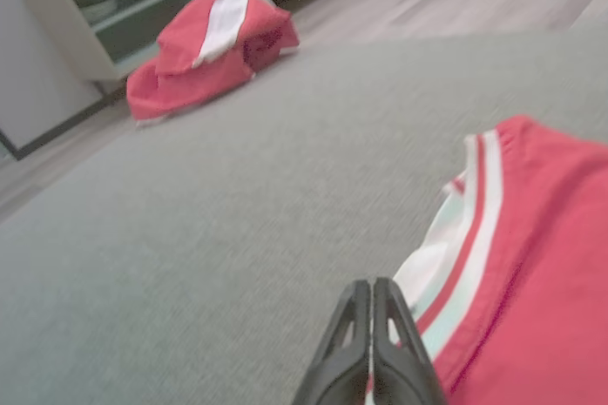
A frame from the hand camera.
Along its longest axis, how long is the cloth near 223,39 (inches)? 7.5 in.
How far is the cloth near 223,39 from where the picture was taken (inches)? The depth is 16.7 in.
